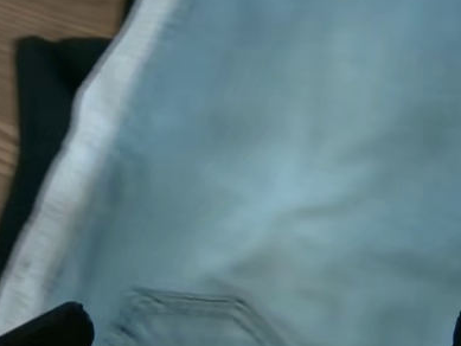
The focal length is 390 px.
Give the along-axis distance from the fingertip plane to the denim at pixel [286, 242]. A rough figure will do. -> Roughly 13 centimeters.
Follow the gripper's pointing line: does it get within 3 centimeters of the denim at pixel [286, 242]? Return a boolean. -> False
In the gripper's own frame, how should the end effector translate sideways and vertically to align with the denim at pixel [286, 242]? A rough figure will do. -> 1 centimeter right / 6 centimeters down.
